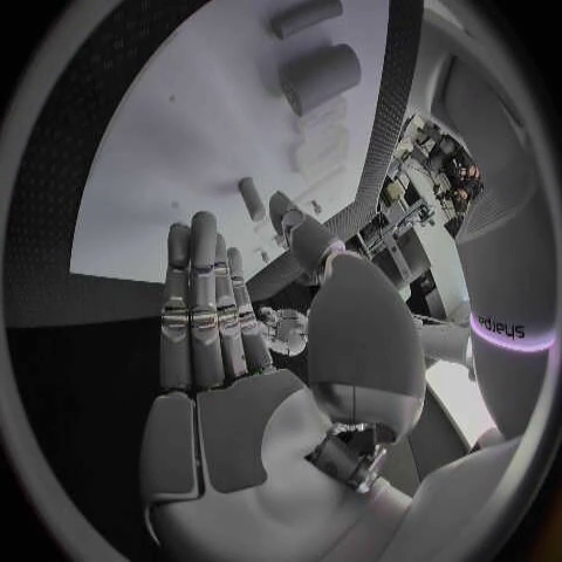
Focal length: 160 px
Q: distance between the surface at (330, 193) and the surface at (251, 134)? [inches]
8.2 in
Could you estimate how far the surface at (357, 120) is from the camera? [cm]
15.0 cm
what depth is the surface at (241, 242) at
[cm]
26.9 cm
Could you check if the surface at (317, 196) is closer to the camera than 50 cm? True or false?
true
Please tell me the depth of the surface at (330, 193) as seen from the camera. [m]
0.280 m
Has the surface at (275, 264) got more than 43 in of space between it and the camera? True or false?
false
